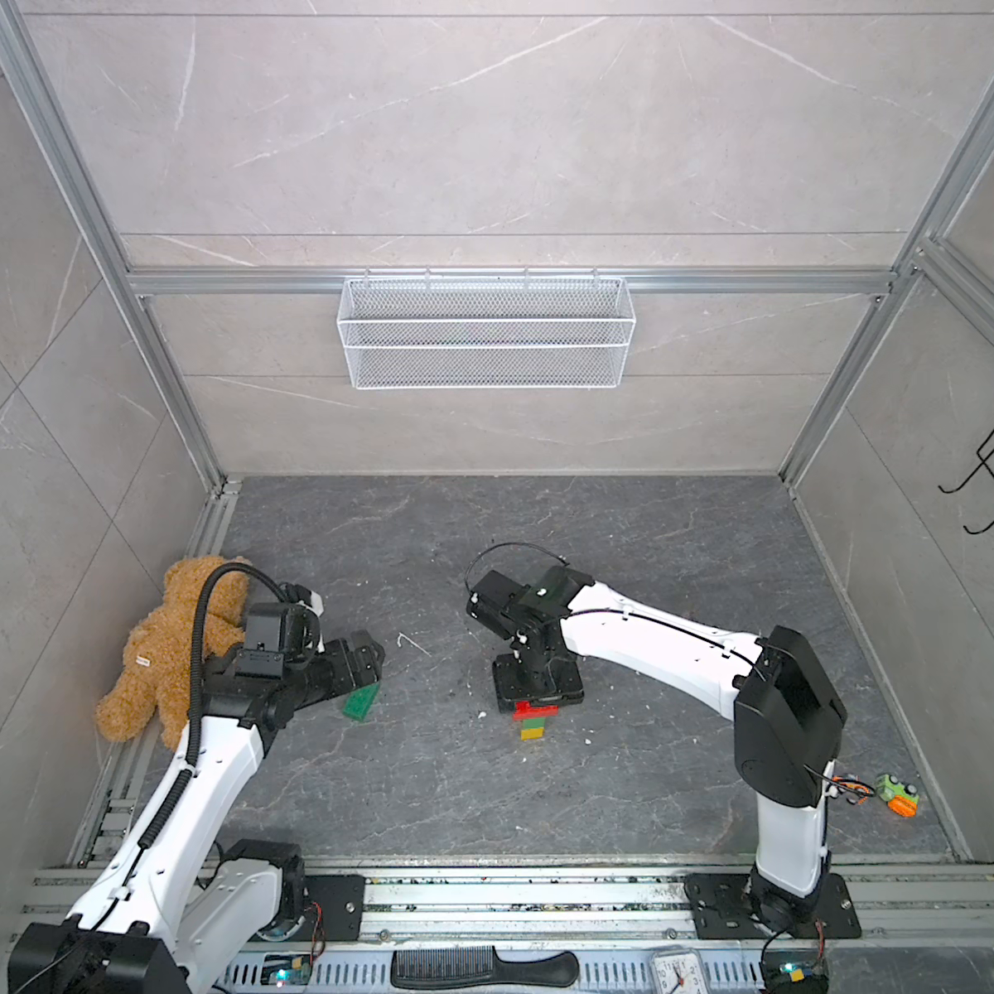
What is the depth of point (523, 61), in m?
0.73
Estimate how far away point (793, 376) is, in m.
1.10
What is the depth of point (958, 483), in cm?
83.3
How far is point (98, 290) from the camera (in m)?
0.90
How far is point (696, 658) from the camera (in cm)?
51.9
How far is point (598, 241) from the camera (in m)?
0.90
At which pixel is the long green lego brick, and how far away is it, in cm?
(357, 702), 91.2 cm
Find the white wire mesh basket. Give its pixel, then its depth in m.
(418, 340), 0.902 m
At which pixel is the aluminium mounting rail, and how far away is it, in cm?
(907, 908), 76.4 cm
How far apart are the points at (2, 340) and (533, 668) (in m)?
0.74
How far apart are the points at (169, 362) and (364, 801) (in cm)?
78.9
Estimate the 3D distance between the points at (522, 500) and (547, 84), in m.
0.67
